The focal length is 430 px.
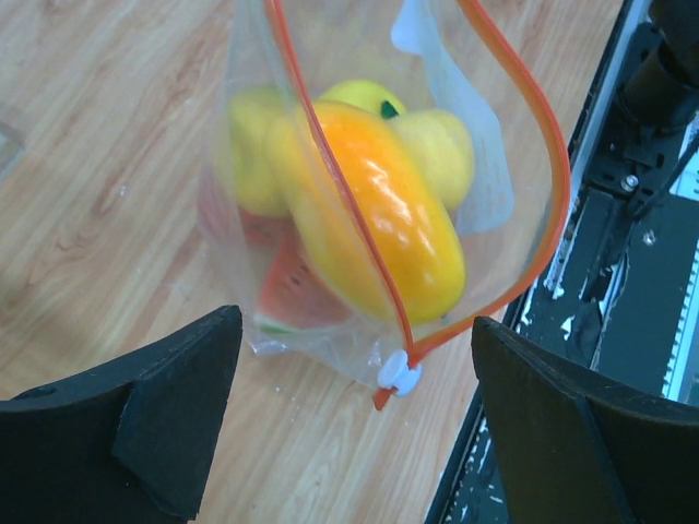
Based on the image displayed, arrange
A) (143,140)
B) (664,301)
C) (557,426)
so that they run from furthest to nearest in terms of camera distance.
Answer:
(143,140)
(664,301)
(557,426)

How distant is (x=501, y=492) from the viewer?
30.7 centimetres

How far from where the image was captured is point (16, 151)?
392mm

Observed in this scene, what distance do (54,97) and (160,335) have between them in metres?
0.274

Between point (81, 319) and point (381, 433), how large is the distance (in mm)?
262

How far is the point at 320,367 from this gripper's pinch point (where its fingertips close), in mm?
198

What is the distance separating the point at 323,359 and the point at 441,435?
0.347 feet

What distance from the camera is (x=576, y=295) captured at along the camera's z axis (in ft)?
1.142

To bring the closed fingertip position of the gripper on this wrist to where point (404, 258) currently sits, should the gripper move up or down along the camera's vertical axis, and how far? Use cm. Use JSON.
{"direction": "up", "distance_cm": 2.2}

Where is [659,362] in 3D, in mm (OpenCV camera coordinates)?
(236, 76, 328)

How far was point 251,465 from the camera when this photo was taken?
0.315 meters

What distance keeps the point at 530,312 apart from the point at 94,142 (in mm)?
424

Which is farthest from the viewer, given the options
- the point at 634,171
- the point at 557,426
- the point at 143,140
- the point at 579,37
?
the point at 579,37

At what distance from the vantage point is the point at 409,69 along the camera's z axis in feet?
1.378

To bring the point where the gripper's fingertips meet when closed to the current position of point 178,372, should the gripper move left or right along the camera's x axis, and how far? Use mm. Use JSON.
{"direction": "left", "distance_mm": 40}

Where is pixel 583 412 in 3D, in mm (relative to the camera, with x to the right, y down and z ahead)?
(40, 25, 74)

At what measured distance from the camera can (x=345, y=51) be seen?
1.405ft

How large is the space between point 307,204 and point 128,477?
13.0 cm

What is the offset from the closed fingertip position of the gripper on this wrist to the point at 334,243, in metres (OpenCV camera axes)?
(-0.009, -0.028, 0.038)

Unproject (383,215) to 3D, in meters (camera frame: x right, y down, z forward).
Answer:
(0.012, -0.021, 0.182)

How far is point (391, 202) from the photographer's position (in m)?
0.183

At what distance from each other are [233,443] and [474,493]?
0.182m

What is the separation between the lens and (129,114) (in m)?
0.411

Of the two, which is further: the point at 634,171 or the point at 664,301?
the point at 634,171

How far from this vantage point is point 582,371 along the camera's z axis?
9.2 centimetres

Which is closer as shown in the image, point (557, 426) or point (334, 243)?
point (557, 426)

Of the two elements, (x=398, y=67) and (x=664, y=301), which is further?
(x=398, y=67)
